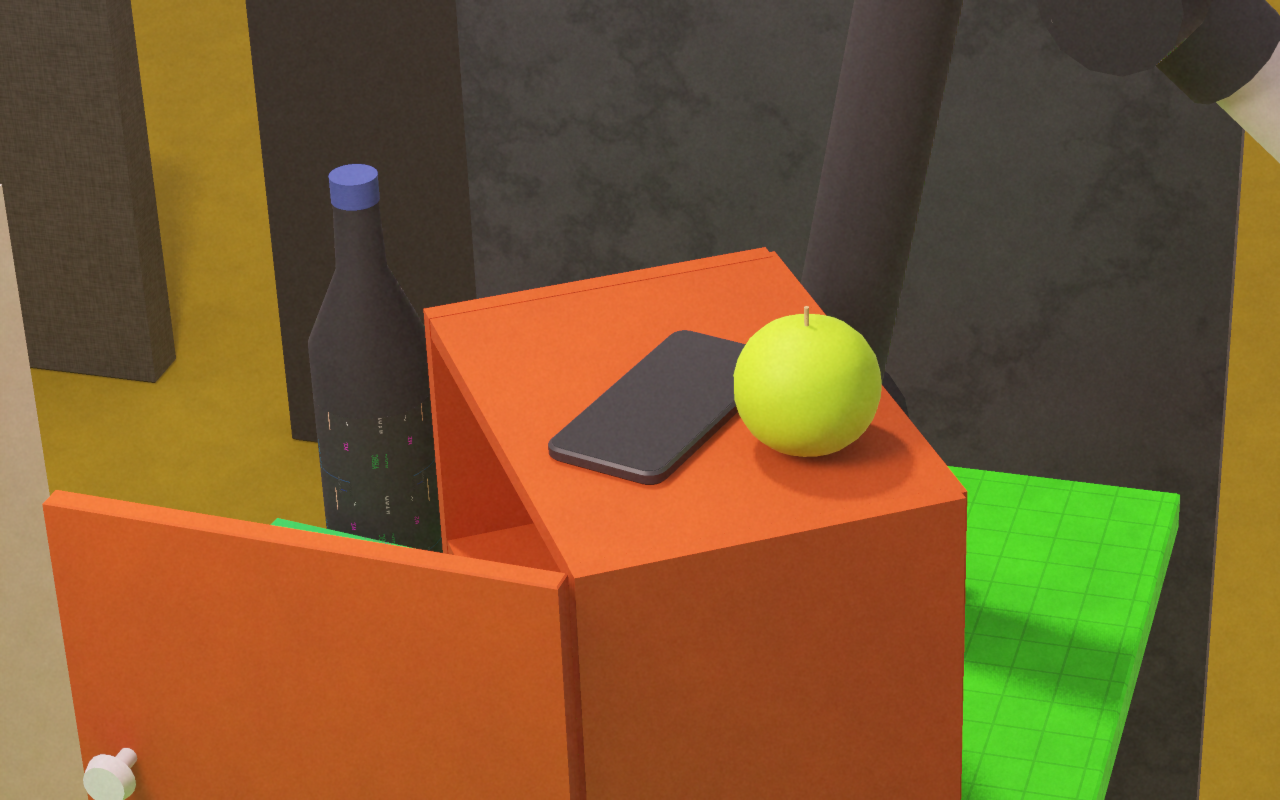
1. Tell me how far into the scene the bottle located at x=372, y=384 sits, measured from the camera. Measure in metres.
The bottle located at x=372, y=384 sits about 1.91 meters away.
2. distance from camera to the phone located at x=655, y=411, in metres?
I'd estimate 1.60 meters.
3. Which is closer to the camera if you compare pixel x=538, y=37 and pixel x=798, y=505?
Should be pixel x=798, y=505.
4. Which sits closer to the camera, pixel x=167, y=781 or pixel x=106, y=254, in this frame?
Should be pixel x=167, y=781.
